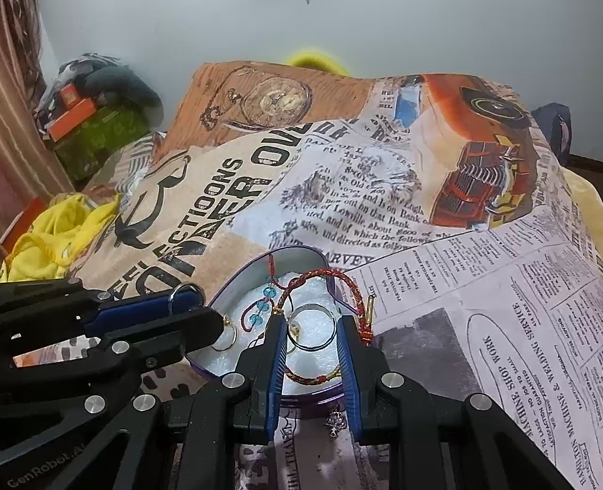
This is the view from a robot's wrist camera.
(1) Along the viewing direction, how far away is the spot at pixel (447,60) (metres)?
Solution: 0.958 metres.
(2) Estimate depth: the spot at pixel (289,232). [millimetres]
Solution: 219 millimetres.
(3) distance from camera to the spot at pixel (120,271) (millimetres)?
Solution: 219 millimetres.
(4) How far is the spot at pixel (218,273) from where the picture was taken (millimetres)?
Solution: 210 millimetres.
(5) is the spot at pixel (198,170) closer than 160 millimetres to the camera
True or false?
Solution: False.
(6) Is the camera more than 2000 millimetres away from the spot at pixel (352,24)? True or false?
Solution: False.
